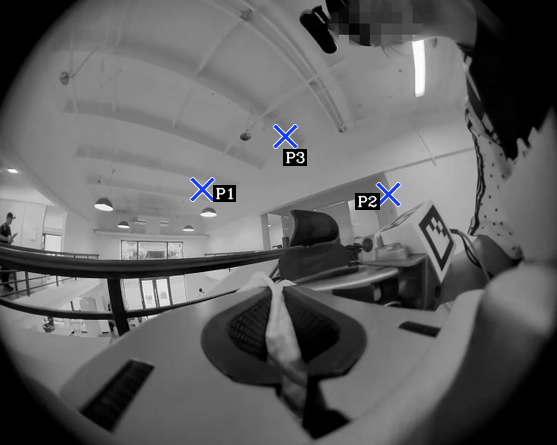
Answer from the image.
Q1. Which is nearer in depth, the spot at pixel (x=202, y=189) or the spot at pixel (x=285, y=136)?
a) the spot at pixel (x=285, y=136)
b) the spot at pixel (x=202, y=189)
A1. a)

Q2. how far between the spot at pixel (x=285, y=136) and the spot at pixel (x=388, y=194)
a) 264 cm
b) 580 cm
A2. a)

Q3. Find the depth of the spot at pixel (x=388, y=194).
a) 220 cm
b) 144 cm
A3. a)

